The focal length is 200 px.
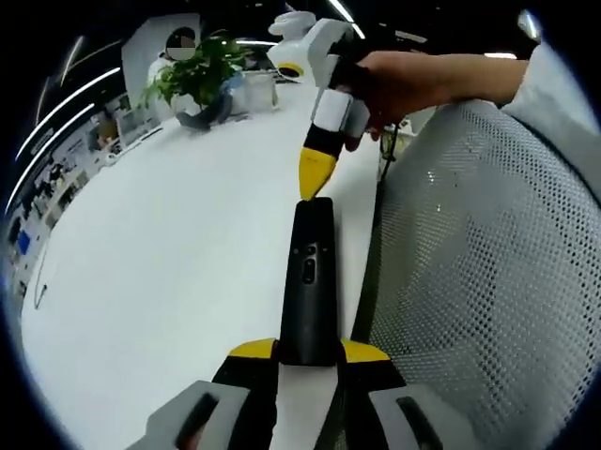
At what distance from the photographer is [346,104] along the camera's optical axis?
0.11m

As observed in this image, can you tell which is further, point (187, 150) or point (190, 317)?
point (187, 150)

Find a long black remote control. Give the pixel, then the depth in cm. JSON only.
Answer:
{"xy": [309, 281], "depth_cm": 13.5}

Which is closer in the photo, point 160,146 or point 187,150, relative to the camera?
point 187,150

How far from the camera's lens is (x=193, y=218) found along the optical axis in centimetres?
20.3

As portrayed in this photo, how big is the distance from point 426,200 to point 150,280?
0.28 metres

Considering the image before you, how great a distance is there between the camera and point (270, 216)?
0.20 metres

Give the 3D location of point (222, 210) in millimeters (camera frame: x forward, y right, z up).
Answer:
(209, -101, 36)

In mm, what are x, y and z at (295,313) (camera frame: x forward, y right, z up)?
(120, -10, -45)

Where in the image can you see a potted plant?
(198, 75)

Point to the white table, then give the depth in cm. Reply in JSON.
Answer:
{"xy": [170, 244], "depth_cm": 17.9}

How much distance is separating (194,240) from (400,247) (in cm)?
20.2

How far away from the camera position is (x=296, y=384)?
10.3 cm

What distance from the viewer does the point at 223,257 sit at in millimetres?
168

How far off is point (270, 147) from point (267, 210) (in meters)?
0.17

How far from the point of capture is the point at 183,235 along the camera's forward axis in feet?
0.61

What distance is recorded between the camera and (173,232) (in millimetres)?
191

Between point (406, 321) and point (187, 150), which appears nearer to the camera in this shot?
point (406, 321)

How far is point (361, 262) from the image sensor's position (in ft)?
0.54
